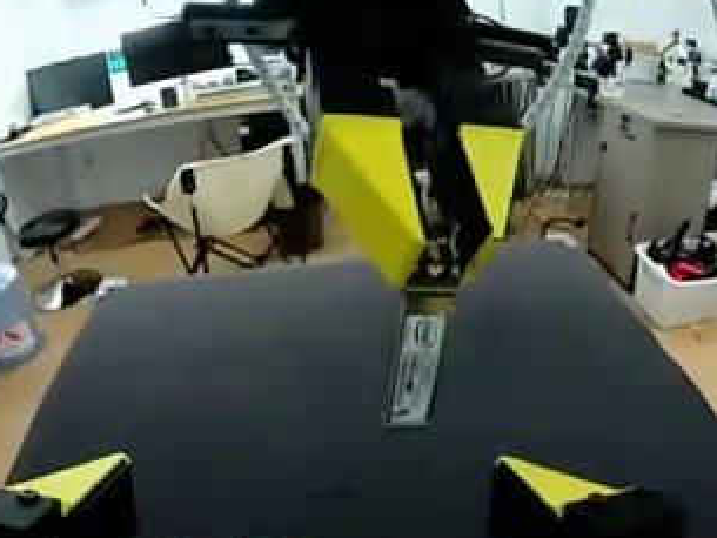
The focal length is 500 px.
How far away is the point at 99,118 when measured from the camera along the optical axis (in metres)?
2.258

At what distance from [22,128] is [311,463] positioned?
115.57 inches

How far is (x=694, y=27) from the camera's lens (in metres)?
2.491

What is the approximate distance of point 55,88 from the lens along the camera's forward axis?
8.406 ft

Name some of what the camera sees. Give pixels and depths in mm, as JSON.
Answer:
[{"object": "module", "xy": [417, 370], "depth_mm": 132}]

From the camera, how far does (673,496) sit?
0.316 metres

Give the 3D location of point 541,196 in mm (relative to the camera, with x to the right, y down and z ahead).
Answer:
(1089, -431, 2769)

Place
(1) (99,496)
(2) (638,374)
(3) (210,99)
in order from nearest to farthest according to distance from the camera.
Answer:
1. (1) (99,496)
2. (2) (638,374)
3. (3) (210,99)

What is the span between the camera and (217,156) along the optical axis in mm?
2907

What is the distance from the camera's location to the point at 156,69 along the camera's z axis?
8.237 ft

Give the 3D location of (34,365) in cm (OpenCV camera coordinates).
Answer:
(-129.4, 38.5, 165.0)

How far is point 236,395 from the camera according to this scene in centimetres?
46.1

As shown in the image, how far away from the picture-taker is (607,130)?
1.858 meters

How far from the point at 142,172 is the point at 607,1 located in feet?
10.539

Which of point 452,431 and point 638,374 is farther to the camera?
point 638,374

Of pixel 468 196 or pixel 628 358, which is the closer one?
pixel 468 196

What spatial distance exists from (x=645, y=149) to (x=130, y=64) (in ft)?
8.607

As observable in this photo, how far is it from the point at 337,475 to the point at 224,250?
1.934 m
